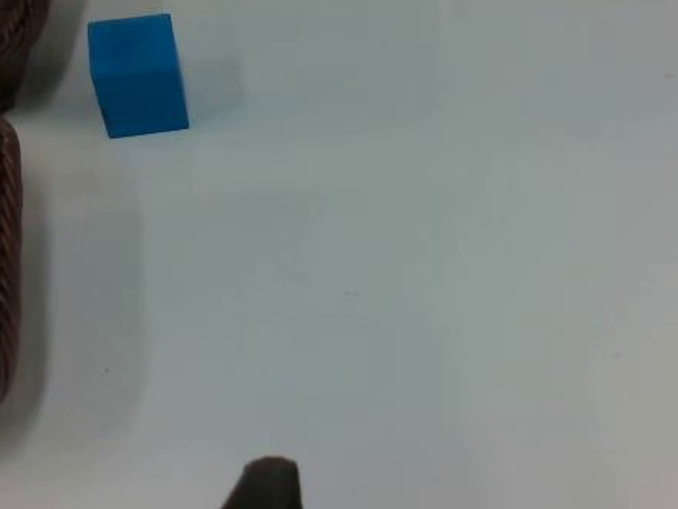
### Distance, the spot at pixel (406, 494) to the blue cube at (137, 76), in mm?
278

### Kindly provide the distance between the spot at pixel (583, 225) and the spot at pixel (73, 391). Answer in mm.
281

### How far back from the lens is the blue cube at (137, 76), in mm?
532

